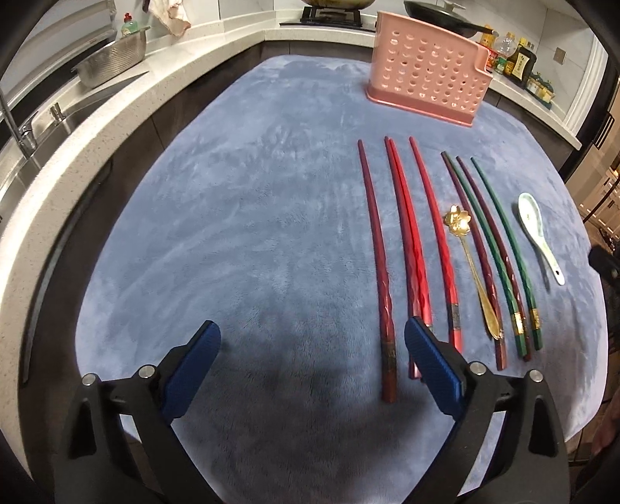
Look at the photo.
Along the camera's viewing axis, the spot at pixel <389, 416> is 116 millimeters out.
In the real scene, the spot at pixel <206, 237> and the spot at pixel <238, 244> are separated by 28 millimeters, point to point.
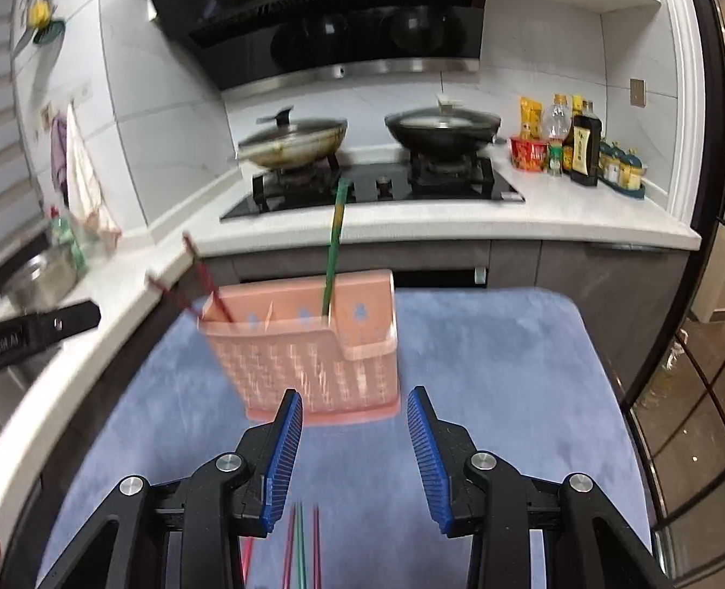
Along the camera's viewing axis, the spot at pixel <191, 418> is 371 millimeters out.
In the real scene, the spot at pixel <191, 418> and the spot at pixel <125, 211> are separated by 640 millimeters, point to point.
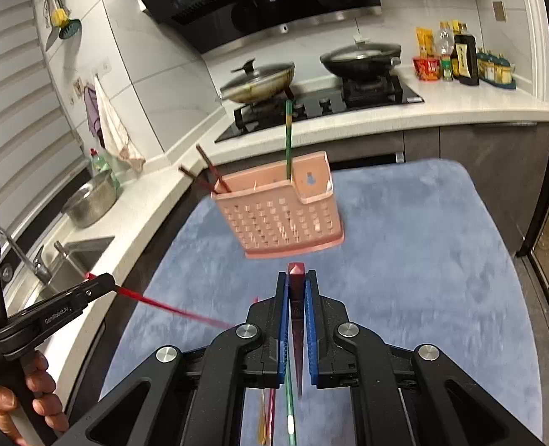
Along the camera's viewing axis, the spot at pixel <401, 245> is 381 millimeters out.
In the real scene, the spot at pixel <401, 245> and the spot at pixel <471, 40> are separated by 906 millimeters, point to point.
